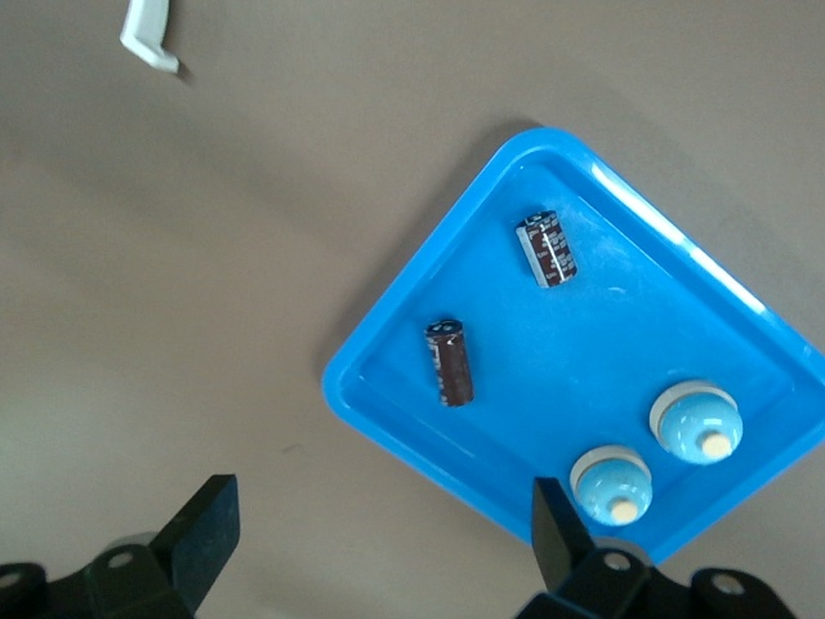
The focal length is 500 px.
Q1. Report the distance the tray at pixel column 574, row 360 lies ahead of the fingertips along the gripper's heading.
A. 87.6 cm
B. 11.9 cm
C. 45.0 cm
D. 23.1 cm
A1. D.

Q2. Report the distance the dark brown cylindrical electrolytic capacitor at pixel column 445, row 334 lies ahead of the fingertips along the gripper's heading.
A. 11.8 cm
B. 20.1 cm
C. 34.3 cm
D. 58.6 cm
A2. B.

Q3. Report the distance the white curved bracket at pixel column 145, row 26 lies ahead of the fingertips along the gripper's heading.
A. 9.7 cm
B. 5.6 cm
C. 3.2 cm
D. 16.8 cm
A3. D.

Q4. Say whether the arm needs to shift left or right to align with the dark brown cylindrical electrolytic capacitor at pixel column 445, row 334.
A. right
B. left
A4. A.

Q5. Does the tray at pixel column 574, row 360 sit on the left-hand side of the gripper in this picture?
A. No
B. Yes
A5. A.

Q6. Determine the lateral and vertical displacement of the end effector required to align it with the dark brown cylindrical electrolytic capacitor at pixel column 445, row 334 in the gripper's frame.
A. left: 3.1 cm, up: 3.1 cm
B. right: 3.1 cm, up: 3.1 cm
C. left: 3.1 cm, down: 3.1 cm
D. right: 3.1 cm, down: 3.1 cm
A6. B.

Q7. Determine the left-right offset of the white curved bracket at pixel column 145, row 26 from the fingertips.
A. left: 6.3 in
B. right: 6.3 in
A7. A.

